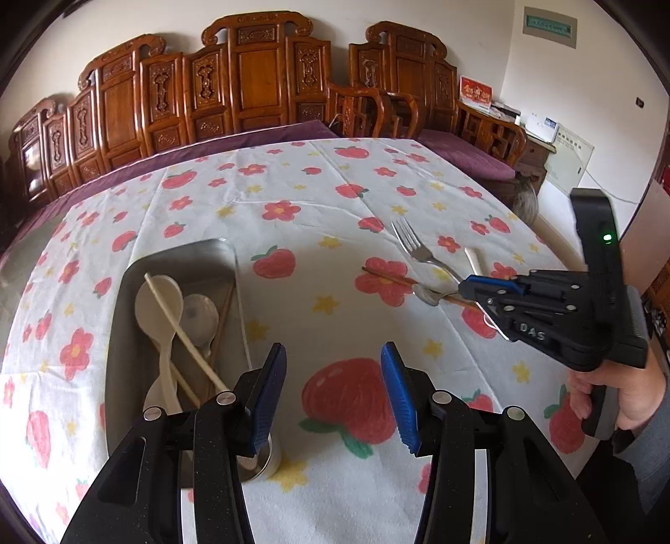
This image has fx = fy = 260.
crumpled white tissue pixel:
can't see any crumpled white tissue
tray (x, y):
(176, 260)
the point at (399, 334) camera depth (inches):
9.2
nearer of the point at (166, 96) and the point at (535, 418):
point at (535, 418)
